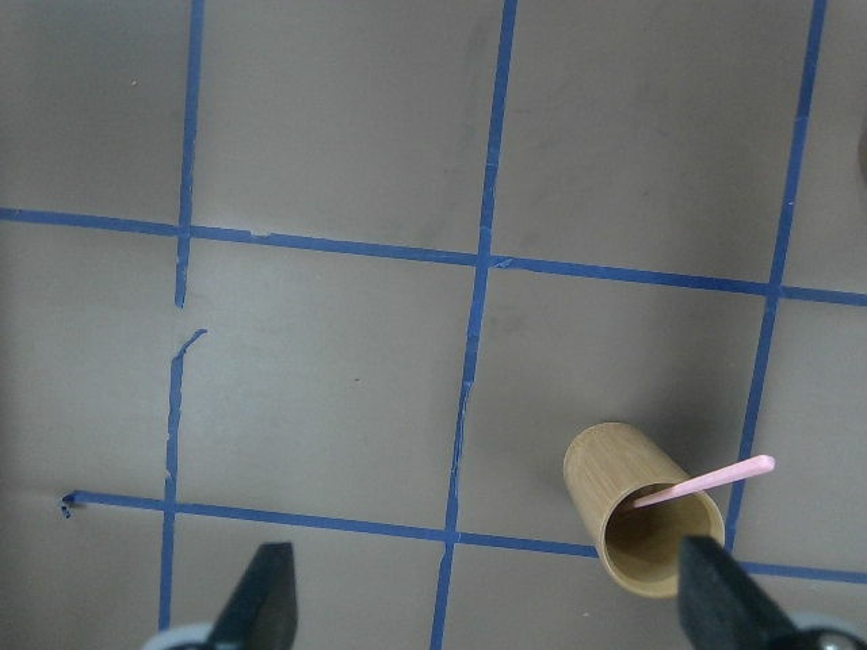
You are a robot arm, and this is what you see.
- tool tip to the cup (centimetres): 30.5
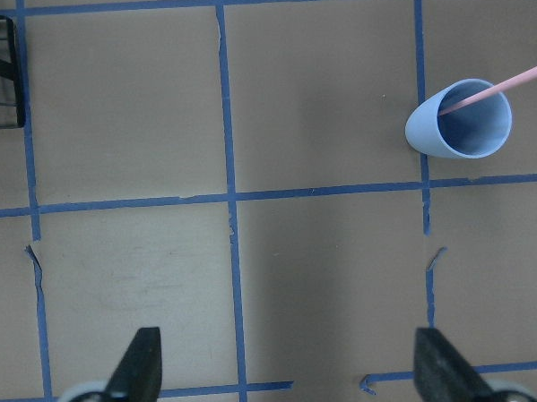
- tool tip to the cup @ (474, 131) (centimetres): 40.4
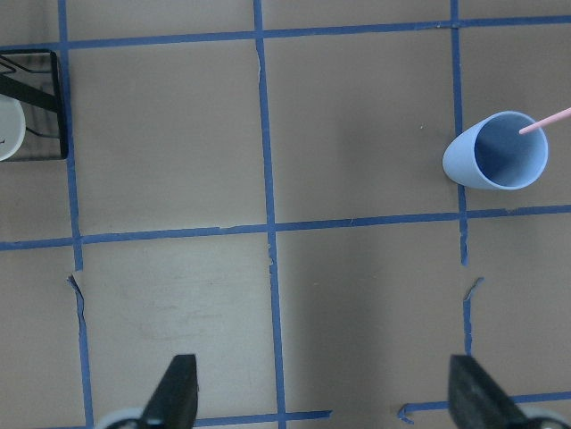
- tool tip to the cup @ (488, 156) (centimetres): 43.8
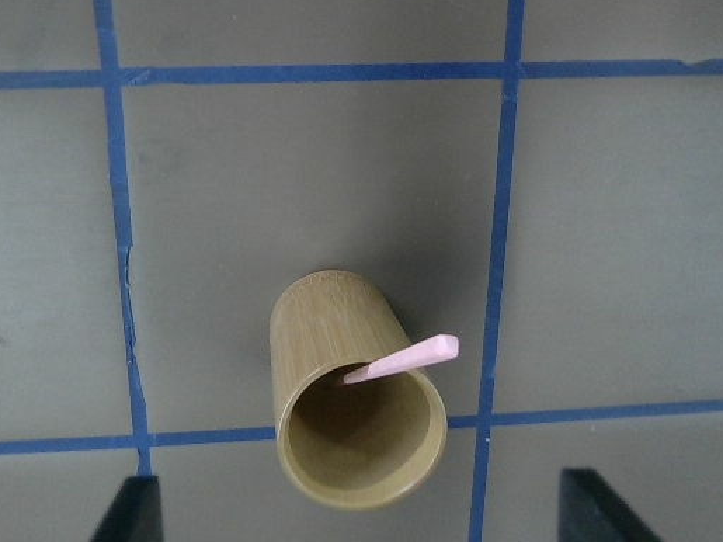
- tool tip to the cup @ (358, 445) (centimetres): 20.7
